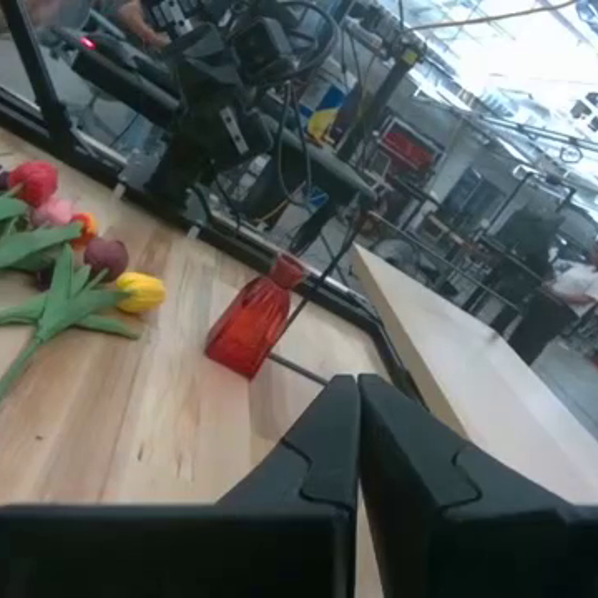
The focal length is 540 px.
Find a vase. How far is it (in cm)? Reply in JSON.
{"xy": [248, 329], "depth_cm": 48.3}
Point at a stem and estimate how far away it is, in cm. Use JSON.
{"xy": [0, 389], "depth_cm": 31.2}
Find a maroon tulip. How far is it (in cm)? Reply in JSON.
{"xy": [105, 251], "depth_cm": 46.2}
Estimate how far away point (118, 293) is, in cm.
44.0
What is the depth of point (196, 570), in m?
0.036
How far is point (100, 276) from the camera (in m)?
0.446
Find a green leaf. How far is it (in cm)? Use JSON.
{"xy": [24, 243], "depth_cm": 40.6}
